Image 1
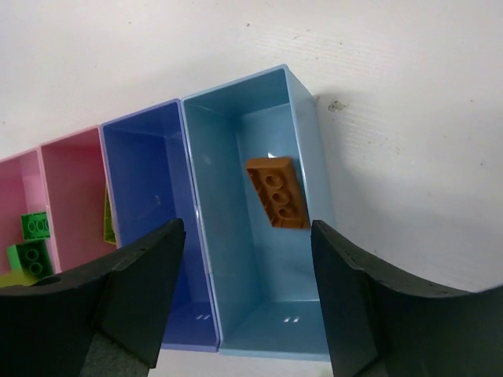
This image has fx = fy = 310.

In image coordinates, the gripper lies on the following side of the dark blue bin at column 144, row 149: right.
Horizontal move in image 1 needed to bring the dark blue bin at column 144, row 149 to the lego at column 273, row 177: right.
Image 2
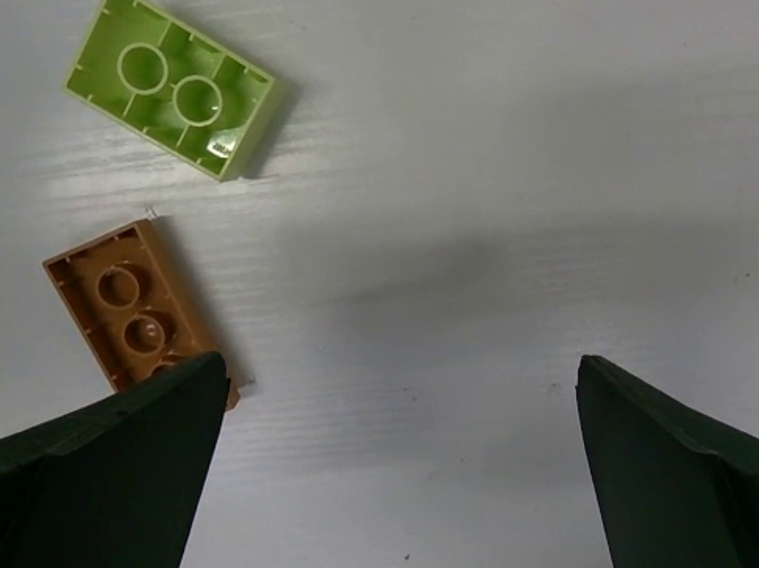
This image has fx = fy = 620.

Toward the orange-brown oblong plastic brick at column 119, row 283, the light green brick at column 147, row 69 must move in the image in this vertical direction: down.
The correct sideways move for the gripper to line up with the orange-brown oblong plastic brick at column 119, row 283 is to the left.
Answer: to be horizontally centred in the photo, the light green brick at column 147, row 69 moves right.
